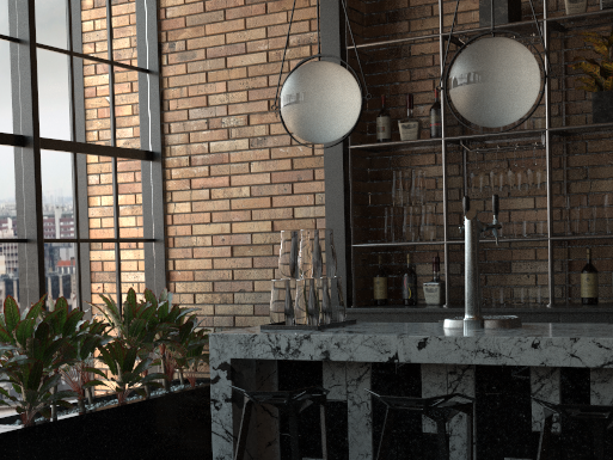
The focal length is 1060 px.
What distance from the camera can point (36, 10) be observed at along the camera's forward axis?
5.82m

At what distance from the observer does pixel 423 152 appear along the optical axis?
21.0ft

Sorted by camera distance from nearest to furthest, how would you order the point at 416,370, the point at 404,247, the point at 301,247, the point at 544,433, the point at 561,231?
the point at 544,433, the point at 416,370, the point at 301,247, the point at 561,231, the point at 404,247

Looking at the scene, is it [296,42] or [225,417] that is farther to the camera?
[296,42]

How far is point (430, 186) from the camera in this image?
6290 mm

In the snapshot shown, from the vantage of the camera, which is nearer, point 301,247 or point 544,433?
point 544,433

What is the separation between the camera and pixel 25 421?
16.0 ft

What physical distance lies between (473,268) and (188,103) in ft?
9.80

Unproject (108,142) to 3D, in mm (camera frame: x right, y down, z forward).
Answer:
(-1195, -526, 6355)

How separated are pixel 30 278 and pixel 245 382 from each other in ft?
5.90

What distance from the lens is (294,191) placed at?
634cm

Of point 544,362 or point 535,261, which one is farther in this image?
point 535,261

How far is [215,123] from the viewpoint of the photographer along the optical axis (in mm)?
6577

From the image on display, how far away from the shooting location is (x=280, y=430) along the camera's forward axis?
4411mm

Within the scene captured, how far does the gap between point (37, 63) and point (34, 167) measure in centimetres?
61

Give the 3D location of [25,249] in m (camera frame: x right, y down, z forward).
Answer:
(-1.52, 0.10, 5.64)

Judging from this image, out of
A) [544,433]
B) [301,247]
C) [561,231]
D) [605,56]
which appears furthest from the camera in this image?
[561,231]

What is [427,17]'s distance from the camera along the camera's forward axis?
6429 mm

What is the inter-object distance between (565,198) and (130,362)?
8.06 ft

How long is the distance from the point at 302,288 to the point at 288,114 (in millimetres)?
724

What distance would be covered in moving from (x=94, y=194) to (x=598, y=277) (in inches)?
113

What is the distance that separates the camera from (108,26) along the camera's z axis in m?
6.41

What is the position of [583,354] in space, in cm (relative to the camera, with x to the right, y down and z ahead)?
(94, 42, 367)
